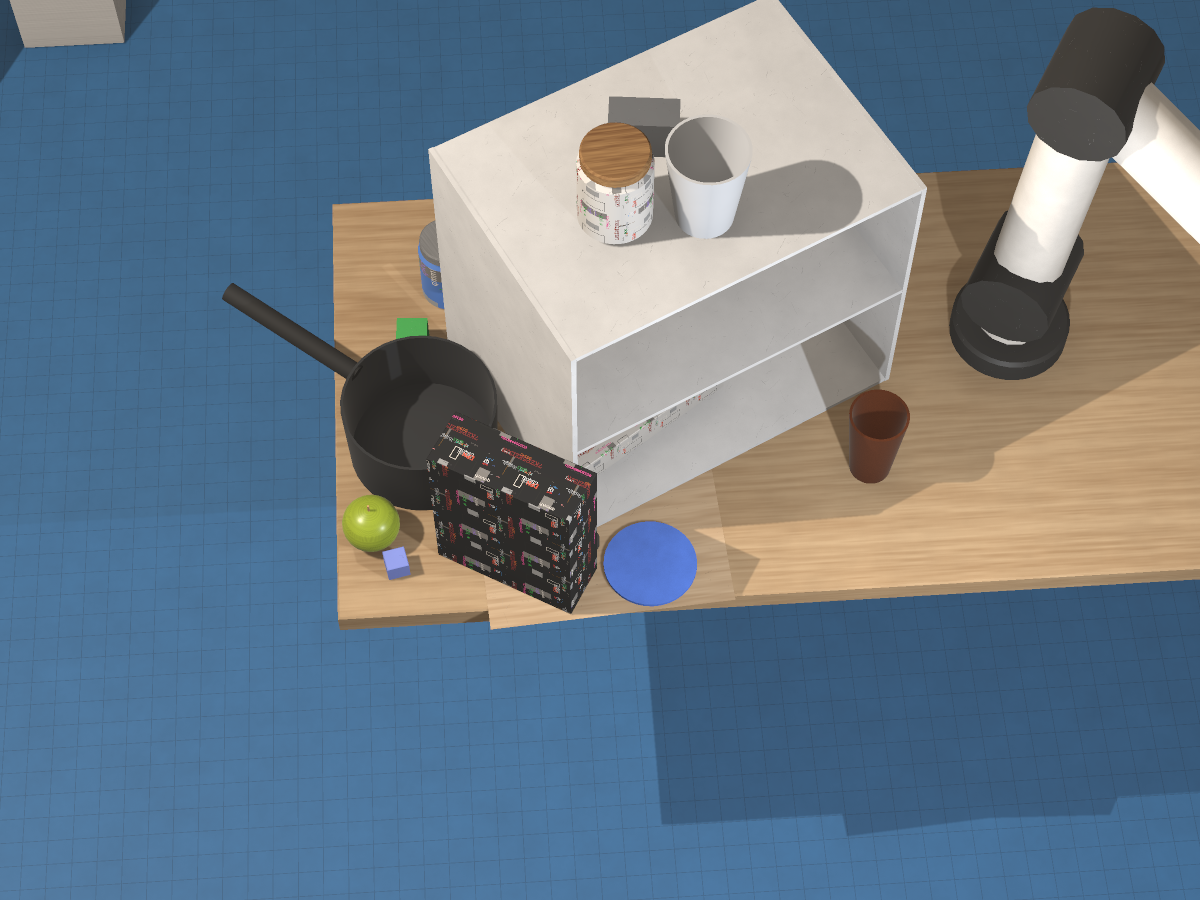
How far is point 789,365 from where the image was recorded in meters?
2.728

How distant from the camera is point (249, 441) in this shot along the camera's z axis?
341.8 centimetres

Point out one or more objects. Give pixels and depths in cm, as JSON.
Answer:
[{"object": "pot", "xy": [392, 400], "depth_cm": 270.7}, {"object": "cup", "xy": [875, 434], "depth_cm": 265.3}]

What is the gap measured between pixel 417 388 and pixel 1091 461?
0.758 meters

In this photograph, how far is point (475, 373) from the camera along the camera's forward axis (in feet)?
8.711

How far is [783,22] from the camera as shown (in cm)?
251.5

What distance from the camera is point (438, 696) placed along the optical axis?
3.222 m

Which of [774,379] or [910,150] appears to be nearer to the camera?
[774,379]

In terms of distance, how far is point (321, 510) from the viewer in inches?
132.39

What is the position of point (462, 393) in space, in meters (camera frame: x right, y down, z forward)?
(-0.155, -0.064, 2.711)

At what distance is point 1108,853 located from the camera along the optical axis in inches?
122.52

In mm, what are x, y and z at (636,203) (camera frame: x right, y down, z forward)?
(35, -238, 2318)

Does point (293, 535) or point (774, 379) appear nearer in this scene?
point (774, 379)

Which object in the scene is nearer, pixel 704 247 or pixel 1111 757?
pixel 704 247

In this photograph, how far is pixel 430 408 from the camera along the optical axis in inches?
106.36

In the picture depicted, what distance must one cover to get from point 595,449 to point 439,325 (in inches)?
10.38

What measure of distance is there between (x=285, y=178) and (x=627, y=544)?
1.260 m

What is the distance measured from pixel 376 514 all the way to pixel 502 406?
0.190m
